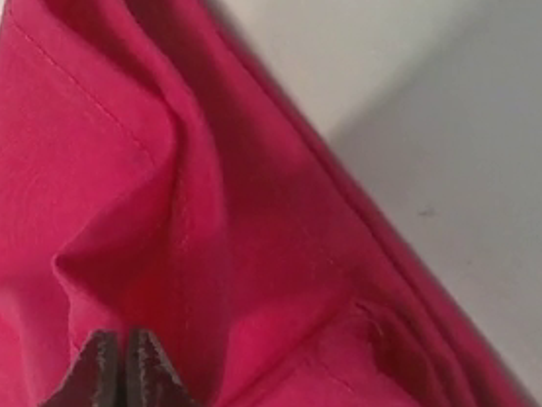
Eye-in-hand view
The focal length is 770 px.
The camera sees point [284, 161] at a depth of 15.8 cm.
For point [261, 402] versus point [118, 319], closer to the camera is point [118, 319].
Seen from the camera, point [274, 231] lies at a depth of 16.3 cm.
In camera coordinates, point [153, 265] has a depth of 16.1 cm.
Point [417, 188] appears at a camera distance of 14.9 cm.
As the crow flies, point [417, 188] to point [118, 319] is 6.3 cm.
